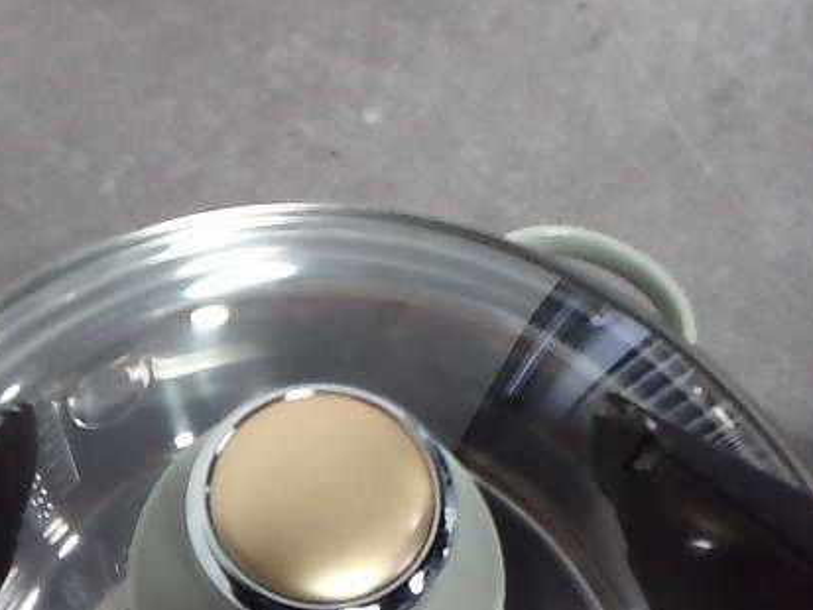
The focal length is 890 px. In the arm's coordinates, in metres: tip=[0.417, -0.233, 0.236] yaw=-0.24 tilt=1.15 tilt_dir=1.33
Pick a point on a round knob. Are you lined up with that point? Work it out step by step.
Round knob: pixel (319, 508)
Where the gripper would land, going straight down: (318, 522)
Error right in the picture ≈ 0.000 m
Error up in the picture ≈ 0.003 m
Picture right, in the arm's axes = (cos(yaw), sin(yaw)) = (cos(-0.24), sin(-0.24)) = (0.971, -0.238)
Picture up, in the arm's axes = (-sin(yaw), cos(yaw)) = (0.238, 0.971)
Move = error right · picture right + error up · picture up = 0.000 · (0.971, -0.238) + 0.003 · (0.238, 0.971) = (0.001, 0.003) m
Goal = tip + move = (0.417, -0.233) + (0.001, 0.003) = (0.418, -0.230) m
Distance to move = √(0.001² + 0.003²) = 0.003 m
Lined up (within 0.02 m)? 0.003 < 0.02, so yes
